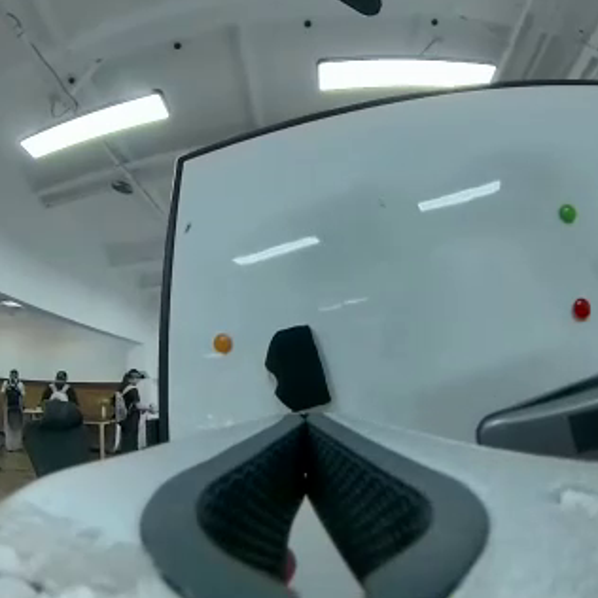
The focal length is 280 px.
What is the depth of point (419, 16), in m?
1.713
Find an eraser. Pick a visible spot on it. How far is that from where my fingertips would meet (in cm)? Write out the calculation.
Where the fingertips would meet: pixel (310, 395), depth ≈ 11.0 cm
Eraser: pixel (294, 368), depth ≈ 35.7 cm
Forward = object depth − fingertip depth = 35.7 − 11.0 = 24.7 cm
Right of the fingertips ≈ -0.4 cm
Down from the fingertips ≈ 8.1 cm
Total distance = √(forward² + right² + down²) = √(24.7² + (-0.4)² + 8.1²) = 26.0 cm
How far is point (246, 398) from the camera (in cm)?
39.0
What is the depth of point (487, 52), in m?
1.960
